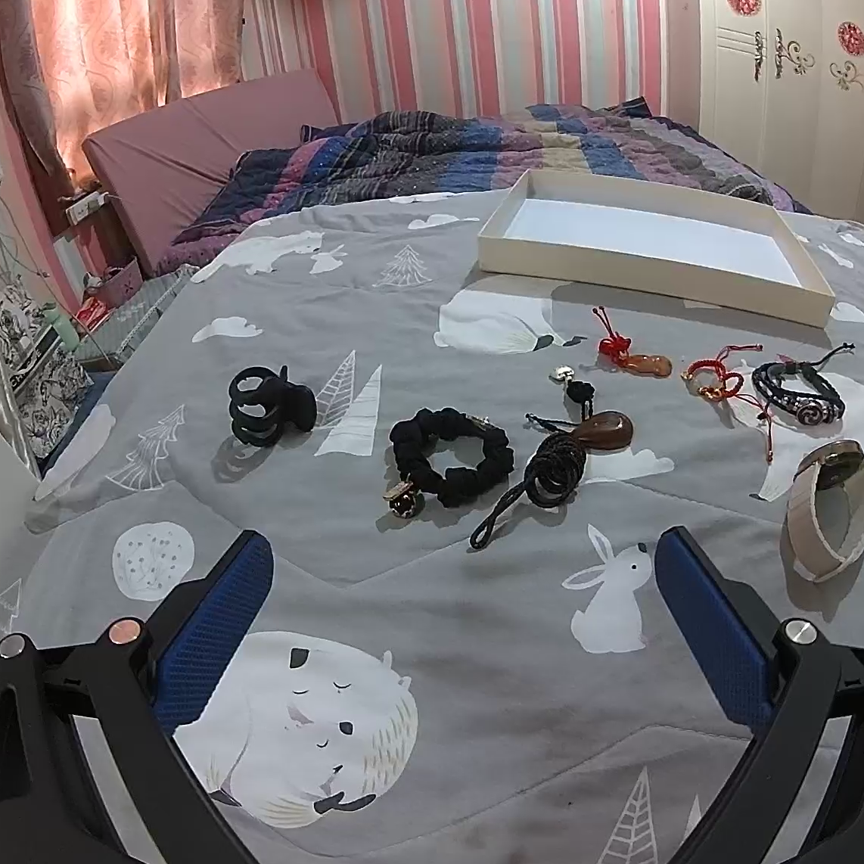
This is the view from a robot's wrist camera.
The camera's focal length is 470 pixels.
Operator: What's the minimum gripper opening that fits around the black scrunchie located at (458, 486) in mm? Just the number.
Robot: 57
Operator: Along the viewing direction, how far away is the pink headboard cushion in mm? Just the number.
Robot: 1282
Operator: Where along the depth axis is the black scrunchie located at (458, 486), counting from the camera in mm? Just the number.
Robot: 226
